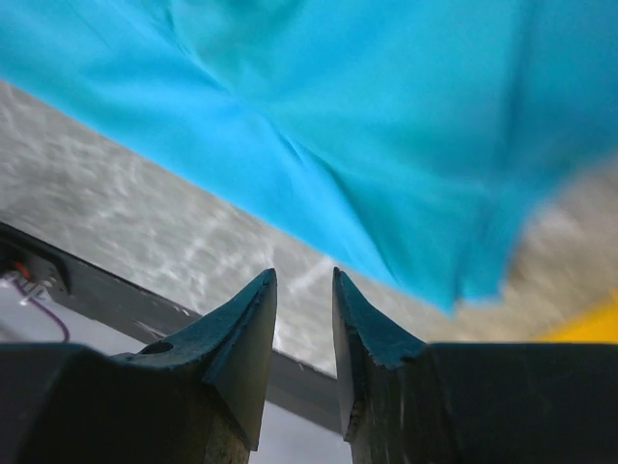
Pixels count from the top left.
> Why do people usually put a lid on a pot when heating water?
A lid traps heat, so the water boils sooner.
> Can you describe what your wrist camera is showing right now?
A bright blue piece of fabric with soft folds lies across a mottled grey surface, and the view is rather blurry. Two dark gripper fingers reach in from the bottom edge, and a dark strip runs diagonally across the lower left. There is also a bit of something yellow at the right edge.
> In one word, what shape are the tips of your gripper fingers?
Tapered
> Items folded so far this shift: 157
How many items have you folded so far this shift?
157 items
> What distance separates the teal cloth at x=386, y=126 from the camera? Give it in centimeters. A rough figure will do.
Approx. 18cm.
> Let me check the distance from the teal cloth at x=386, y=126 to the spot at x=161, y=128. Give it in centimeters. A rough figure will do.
Approx. 14cm.
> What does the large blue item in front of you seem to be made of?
It seems to be made of soft fabric.
